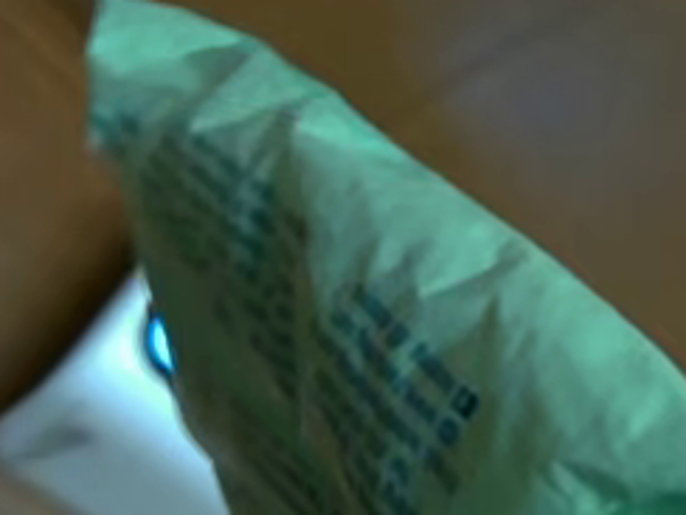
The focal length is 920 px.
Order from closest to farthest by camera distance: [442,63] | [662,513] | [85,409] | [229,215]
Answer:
1. [662,513]
2. [229,215]
3. [85,409]
4. [442,63]

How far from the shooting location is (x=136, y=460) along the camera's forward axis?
30.6 cm

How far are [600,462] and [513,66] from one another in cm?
26.9

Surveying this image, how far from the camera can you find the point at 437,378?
7.7 cm

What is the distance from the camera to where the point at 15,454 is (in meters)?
0.307

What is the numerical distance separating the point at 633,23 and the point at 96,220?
20.9 centimetres

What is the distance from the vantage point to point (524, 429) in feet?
0.235

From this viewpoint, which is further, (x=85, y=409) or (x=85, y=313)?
(x=85, y=313)

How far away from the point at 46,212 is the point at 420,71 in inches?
5.71

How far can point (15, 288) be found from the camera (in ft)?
1.080

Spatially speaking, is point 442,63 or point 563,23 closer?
point 563,23

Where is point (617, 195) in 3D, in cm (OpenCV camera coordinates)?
(10.3, -2.3, 33.0)

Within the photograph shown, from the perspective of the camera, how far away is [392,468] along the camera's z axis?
77 millimetres

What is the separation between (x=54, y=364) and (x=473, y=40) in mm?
184

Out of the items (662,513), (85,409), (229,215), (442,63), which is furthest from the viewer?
(442,63)

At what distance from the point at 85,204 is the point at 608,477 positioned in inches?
12.40

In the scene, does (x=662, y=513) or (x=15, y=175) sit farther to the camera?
(x=15, y=175)

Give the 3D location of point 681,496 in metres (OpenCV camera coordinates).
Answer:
(0.026, 0.018, 0.067)

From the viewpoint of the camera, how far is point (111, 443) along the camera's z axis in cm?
30.3

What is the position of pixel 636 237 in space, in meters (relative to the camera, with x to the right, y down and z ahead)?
(0.112, -0.007, 0.336)

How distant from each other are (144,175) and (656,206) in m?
0.254

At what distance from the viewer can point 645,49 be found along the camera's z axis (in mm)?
293

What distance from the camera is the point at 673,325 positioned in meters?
0.351
